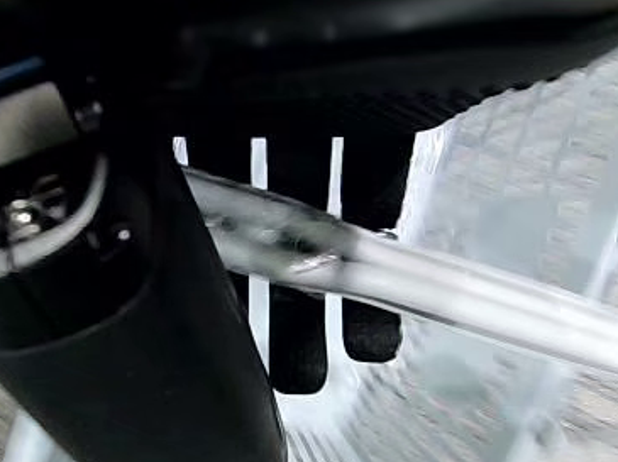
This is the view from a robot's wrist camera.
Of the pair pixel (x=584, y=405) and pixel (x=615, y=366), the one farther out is pixel (x=584, y=405).
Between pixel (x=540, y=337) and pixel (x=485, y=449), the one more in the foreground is pixel (x=540, y=337).
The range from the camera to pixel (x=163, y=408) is 6.6 cm.
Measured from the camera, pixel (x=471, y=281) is 10.5 cm away.
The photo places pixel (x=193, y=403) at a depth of 6.8 cm.
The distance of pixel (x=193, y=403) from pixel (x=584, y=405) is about 63.9 cm.
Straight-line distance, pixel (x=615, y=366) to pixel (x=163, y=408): 9.7 cm.
